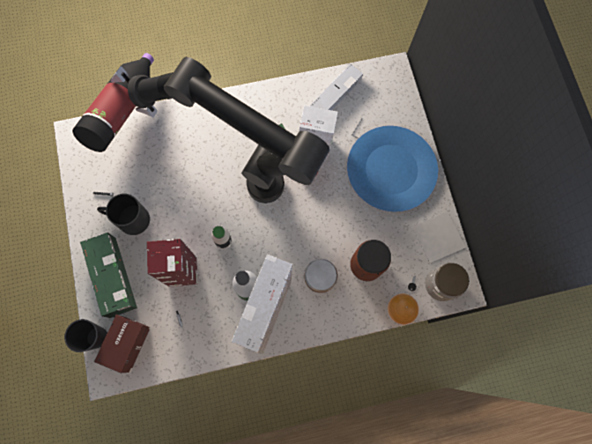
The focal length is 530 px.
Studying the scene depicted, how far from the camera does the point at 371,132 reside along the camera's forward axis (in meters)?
1.471

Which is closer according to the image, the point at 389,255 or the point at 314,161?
the point at 314,161

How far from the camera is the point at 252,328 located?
106.6cm

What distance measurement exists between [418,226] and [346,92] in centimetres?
42.7

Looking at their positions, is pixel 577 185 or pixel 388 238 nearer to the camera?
pixel 577 185

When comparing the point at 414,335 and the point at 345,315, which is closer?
the point at 345,315

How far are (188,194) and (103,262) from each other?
0.922ft

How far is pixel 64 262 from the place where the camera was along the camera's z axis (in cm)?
201.3

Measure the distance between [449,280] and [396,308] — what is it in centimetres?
14.5

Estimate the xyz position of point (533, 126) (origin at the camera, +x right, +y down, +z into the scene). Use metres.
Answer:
(0.450, -0.181, 1.001)

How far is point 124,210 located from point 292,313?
523mm

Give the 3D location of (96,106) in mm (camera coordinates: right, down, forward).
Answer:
(-482, -280, 1278)

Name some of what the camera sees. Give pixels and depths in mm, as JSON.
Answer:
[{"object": "plate", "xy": [392, 168], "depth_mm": 1456}, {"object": "can", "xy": [321, 276], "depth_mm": 1346}, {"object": "bottle", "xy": [221, 237], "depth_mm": 1297}, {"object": "box", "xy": [122, 344], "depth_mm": 1250}]

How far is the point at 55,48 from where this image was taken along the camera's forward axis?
2238 millimetres

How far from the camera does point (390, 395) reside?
6.286ft

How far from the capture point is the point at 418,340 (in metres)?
1.967

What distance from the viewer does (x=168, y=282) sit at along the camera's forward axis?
129.2 cm

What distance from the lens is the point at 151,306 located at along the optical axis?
1.353m
